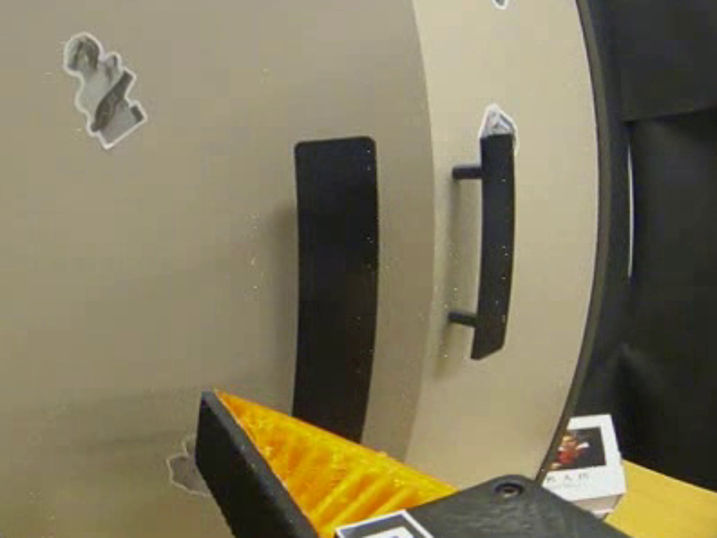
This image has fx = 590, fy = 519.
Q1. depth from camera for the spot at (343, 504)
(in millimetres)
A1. 111

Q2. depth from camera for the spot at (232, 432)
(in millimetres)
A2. 139

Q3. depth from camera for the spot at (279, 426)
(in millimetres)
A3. 144

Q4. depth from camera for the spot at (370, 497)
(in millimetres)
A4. 114

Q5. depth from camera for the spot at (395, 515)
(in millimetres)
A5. 101

